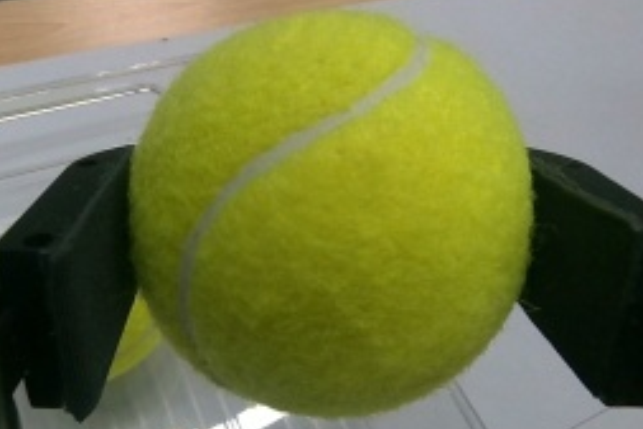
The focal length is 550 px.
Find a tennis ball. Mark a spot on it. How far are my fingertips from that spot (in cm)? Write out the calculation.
Where the fingertips would meet: at (311, 209), depth ≈ 10.8 cm
Tennis ball: at (329, 176), depth ≈ 7.5 cm
Ahead = object depth − fingertip depth = 7.5 − 10.8 = -3.3 cm
Right of the fingertips ≈ 0.1 cm
Down from the fingertips ≈ -0.3 cm
Straight-line distance = √(ahead² + right² + down²) = √((-3.3)² + 0.1² + (-0.3)²) = 3.3 cm
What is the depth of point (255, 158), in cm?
7.8
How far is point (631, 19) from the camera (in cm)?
43.1
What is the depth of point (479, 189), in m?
0.080
